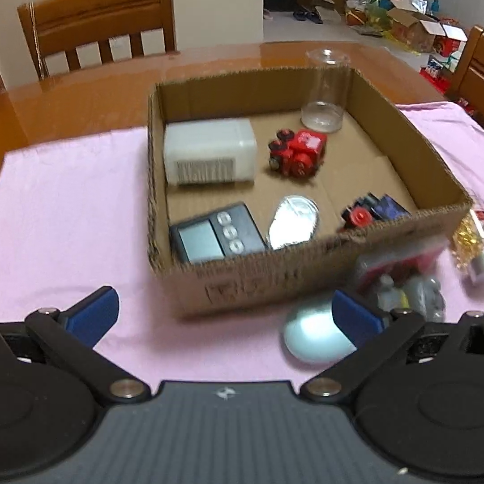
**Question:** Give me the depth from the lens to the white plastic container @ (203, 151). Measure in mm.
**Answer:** 286 mm

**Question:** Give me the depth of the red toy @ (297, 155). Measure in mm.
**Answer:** 307 mm

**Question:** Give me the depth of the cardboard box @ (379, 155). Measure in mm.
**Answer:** 344 mm

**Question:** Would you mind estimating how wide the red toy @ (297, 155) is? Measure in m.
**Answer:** 0.053 m

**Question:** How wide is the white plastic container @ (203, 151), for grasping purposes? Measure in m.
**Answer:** 0.080 m

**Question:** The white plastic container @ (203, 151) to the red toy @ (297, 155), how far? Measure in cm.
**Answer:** 9.0 cm

